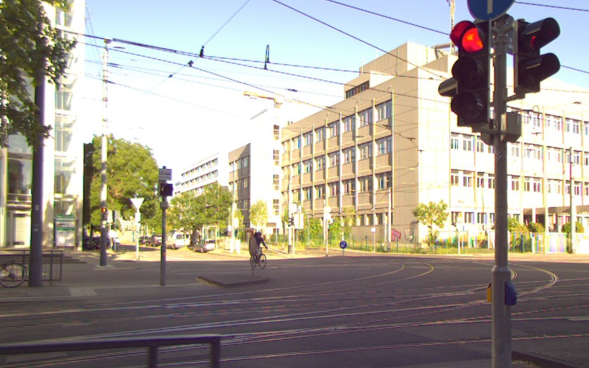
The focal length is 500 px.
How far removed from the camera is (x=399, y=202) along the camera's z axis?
63.2 meters

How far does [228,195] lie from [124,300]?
43.3m

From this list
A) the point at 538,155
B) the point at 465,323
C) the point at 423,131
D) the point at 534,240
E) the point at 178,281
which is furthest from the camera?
the point at 538,155

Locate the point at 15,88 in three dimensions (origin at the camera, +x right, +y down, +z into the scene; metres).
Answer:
(-6.67, -2.18, 12.57)

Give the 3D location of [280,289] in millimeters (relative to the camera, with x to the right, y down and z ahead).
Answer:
(-349, 2697, 13010)

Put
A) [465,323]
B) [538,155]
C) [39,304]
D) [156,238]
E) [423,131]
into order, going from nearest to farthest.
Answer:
[465,323] < [39,304] < [423,131] < [538,155] < [156,238]

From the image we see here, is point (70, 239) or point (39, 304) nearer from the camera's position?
point (39, 304)

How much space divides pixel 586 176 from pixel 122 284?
8036 centimetres

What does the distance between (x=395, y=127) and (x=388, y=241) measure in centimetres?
1827

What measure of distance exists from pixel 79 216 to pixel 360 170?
41617mm

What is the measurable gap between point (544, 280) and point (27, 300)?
14.8 m

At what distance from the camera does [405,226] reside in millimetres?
61921

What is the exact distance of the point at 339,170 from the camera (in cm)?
7701

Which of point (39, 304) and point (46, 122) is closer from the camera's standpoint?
point (39, 304)

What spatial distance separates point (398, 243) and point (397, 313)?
149 ft

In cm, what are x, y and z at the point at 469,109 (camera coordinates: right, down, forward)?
(146, -59, 410)

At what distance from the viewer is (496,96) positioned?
4.21 metres

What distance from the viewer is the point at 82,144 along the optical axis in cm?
4970

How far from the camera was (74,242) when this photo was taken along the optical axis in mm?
39799

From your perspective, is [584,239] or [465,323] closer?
[465,323]

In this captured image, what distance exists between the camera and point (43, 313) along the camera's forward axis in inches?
364

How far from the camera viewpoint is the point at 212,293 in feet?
40.8

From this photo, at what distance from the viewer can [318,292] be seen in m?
12.3
